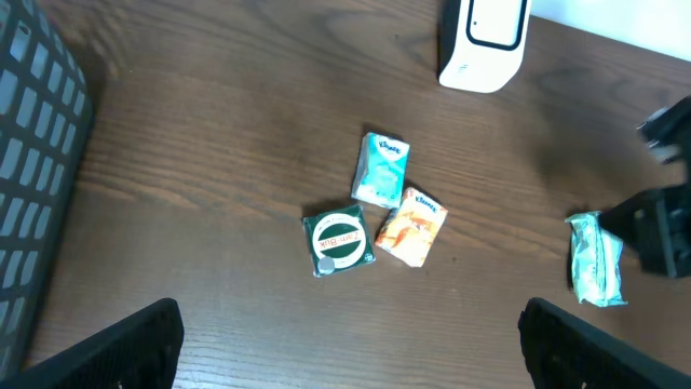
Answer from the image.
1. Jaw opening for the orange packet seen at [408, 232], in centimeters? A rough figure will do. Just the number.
5
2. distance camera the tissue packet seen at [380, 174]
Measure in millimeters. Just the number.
376
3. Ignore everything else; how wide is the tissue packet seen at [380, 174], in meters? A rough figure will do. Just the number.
0.05
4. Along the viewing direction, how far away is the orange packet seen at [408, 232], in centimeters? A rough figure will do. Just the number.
37
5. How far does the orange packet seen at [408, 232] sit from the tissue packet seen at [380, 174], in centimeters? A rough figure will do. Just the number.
7
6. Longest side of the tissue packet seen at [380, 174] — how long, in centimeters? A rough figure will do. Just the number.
8
